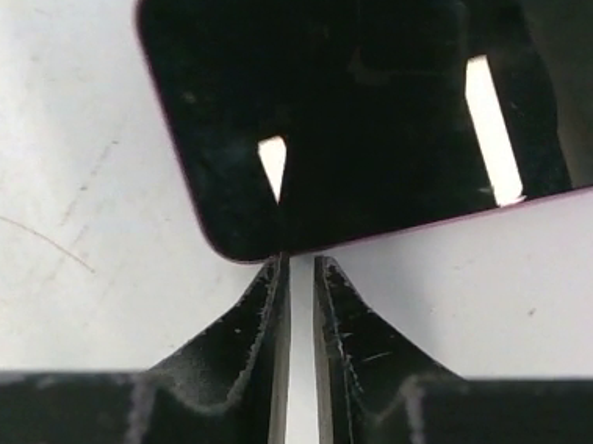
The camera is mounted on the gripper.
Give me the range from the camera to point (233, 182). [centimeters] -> 15.1cm.
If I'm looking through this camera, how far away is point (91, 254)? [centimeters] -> 16.6cm.
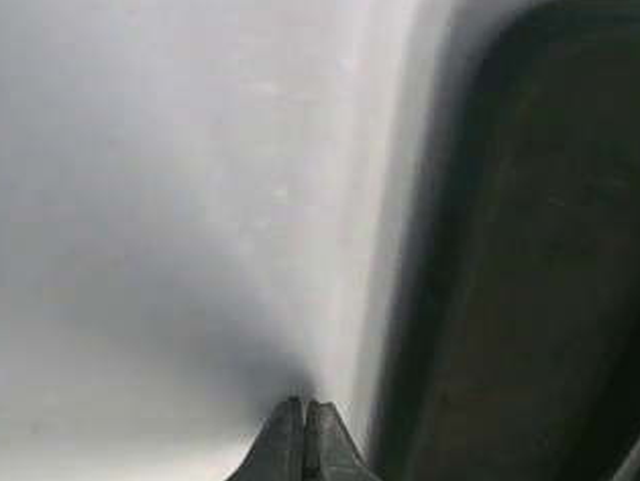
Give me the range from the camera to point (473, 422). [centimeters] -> 15.6cm.
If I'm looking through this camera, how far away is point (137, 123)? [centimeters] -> 11.1cm.
